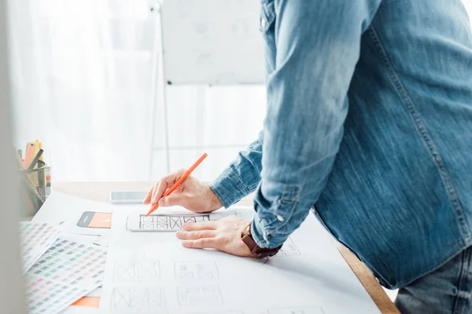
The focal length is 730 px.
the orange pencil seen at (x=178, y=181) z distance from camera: 190 centimetres
